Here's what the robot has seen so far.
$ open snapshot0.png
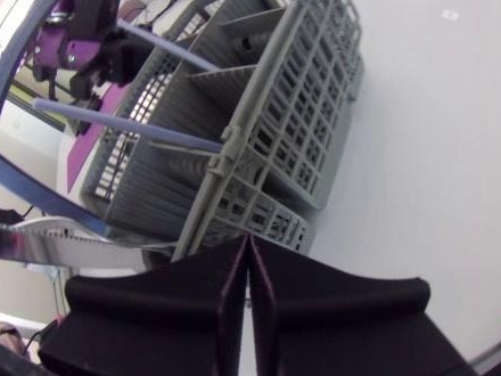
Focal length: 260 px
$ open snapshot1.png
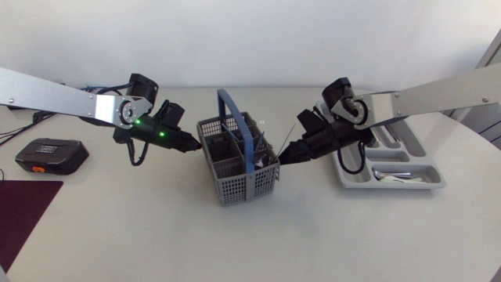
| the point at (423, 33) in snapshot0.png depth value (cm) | 18 |
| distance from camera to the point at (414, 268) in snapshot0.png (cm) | 14 |
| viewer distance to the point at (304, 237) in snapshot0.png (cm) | 18 |
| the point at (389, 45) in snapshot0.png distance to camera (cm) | 20 |
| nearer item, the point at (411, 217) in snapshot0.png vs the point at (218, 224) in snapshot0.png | point at (218, 224) in snapshot0.png |
